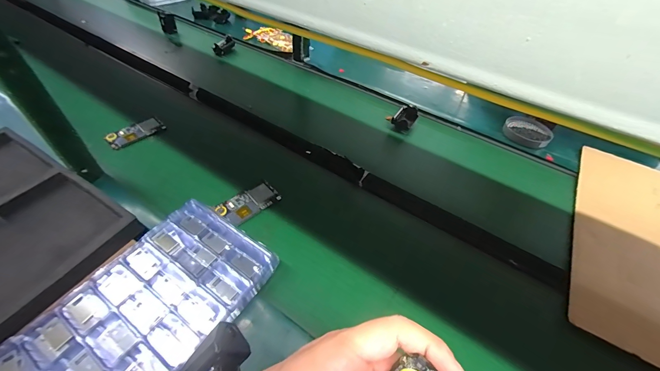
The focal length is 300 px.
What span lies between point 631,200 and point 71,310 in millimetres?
1071

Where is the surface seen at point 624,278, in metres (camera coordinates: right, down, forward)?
(0.510, 0.161, 0.512)

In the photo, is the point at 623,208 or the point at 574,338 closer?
the point at 574,338

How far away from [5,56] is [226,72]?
24.72 inches

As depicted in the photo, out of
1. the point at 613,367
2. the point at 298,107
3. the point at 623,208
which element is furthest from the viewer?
the point at 298,107

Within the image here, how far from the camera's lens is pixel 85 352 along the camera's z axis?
1.272 feet

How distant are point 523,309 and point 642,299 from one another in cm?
19.9

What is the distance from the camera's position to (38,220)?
518 millimetres

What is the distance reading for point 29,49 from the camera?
0.47 metres

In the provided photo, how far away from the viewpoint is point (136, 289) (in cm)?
43.8

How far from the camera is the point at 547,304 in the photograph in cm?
47.9

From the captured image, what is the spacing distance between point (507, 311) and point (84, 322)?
63.6 centimetres

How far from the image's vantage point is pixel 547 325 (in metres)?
0.46

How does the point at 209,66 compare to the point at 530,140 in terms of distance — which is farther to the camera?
the point at 209,66

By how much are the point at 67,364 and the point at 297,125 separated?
2.866ft

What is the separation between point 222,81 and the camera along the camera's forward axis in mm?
1010

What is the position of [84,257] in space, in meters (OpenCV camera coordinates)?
(-0.365, 0.107, 0.440)

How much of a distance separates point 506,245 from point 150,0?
5.130 feet

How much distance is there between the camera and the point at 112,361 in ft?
1.25

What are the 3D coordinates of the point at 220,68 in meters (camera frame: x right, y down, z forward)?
(-0.375, -0.402, 1.010)

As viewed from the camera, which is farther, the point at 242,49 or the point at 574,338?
the point at 242,49

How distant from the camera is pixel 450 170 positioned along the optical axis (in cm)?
67.5

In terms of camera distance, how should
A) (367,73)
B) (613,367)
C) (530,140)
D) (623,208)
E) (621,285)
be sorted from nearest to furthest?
(613,367), (621,285), (623,208), (530,140), (367,73)
